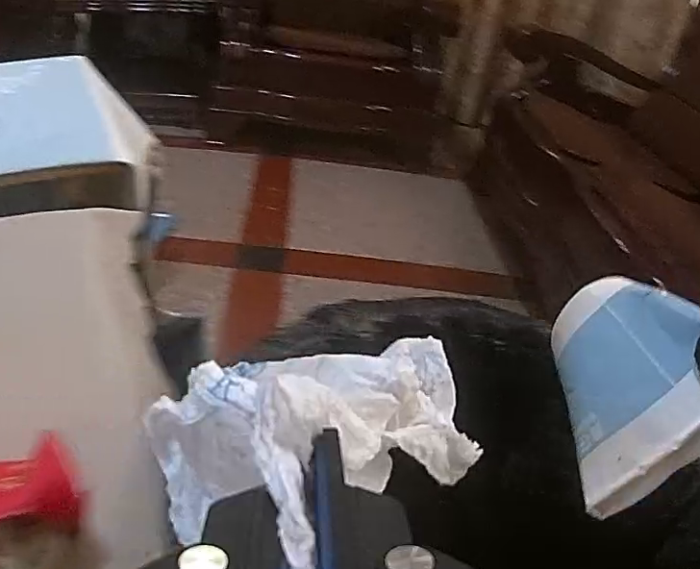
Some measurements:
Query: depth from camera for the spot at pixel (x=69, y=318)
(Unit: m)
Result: 0.385 meters
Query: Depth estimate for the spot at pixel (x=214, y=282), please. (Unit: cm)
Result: 132.0 centimeters
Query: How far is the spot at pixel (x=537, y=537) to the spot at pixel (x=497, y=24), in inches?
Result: 102.6 inches
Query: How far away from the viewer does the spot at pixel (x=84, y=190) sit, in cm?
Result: 62.4 centimeters
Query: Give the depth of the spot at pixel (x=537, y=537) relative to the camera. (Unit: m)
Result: 0.413 meters
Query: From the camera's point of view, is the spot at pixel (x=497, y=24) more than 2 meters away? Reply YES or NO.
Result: YES
